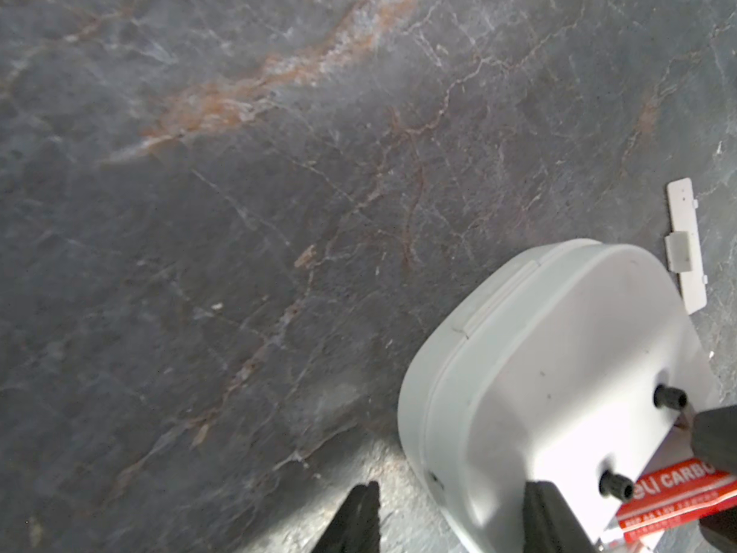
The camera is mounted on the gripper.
* **depth excess of the surface at 657,54 over the surface at 343,179 (millimetres):** 39
* **the surface at 283,5 observed depth (millimetres):** 112
* **the surface at 616,154 depth (from camera) (millimetres):** 149
* **the surface at 156,66 distance to camera (millimetres):** 105
* **camera range to the surface at 296,176 (millimetres):** 114
* **camera depth of the surface at 240,134 (millimetres):** 110
